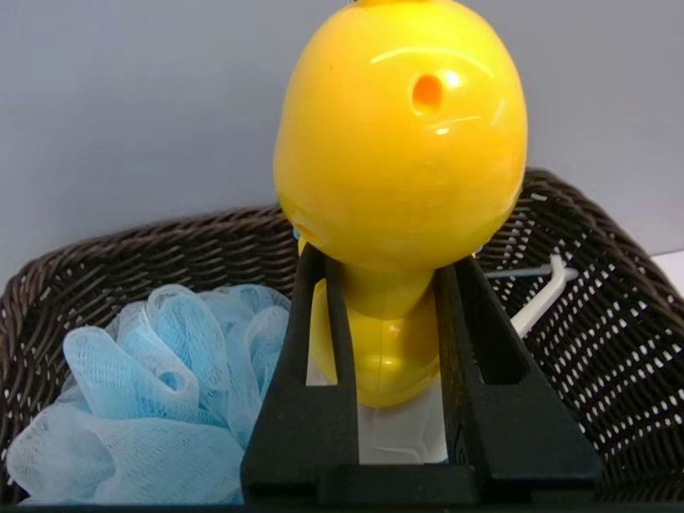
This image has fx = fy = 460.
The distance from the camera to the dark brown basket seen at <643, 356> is 20.2 cm.
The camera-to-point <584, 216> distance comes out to 23.2 cm.
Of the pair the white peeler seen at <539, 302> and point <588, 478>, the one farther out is the white peeler seen at <539, 302>.
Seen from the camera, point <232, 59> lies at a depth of 19.3 cm.
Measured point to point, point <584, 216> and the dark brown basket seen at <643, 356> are 7.3 cm apart.
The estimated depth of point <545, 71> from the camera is 22.3 cm.
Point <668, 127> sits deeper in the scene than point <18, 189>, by 4.8 cm.
